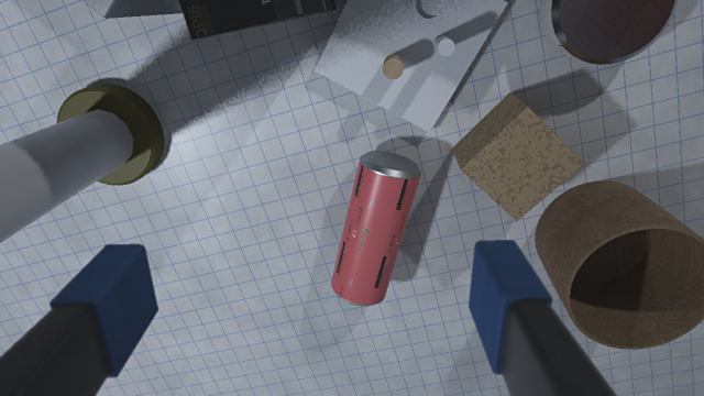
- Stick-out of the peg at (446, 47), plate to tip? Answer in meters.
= 0.041
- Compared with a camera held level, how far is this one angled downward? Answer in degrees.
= 67
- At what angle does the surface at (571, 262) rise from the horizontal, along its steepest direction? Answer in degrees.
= 89
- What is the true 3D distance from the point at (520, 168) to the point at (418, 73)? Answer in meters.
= 0.110
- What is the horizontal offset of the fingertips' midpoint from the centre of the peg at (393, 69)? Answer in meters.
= 0.020
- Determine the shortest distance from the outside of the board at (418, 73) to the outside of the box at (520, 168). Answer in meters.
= 0.027
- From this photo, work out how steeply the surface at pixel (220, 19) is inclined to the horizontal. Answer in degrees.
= 0
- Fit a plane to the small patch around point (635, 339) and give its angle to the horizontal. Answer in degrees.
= 90
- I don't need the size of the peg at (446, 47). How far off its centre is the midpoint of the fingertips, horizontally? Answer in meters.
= 0.061
